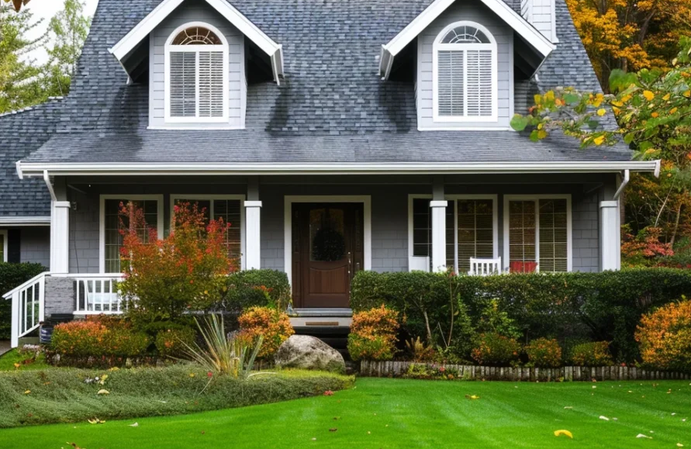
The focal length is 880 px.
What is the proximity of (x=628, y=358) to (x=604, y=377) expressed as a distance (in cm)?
64

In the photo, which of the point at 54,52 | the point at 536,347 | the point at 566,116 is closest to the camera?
the point at 536,347

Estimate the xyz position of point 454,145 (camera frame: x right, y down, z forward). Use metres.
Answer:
(1.97, -1.42, 15.94)

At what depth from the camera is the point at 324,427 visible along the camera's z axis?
8.28 m

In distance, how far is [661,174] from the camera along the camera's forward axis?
2259 cm

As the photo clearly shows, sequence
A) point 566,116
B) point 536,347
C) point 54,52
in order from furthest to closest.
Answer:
1. point 54,52
2. point 566,116
3. point 536,347

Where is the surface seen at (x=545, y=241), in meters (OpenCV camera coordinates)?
(3.84, 0.33, 16.98)

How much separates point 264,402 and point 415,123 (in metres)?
8.03

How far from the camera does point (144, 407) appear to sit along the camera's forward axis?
9.60 metres

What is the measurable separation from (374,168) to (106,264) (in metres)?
5.63

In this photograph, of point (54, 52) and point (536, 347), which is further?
point (54, 52)

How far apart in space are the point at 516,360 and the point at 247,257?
4866 millimetres

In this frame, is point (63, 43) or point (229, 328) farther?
point (63, 43)

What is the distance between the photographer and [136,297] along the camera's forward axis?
47.7ft

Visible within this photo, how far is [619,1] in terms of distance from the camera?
2448cm

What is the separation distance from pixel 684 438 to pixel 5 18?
2604 centimetres

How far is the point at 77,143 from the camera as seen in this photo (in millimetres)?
15981

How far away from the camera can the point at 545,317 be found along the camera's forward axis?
13545 mm

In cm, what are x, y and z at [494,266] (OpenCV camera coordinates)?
(263, 74, 1563)

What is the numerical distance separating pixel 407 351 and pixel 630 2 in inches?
648

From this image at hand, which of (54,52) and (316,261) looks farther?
(54,52)

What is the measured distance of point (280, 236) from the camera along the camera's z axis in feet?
55.4

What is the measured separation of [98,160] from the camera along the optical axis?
49.2 feet
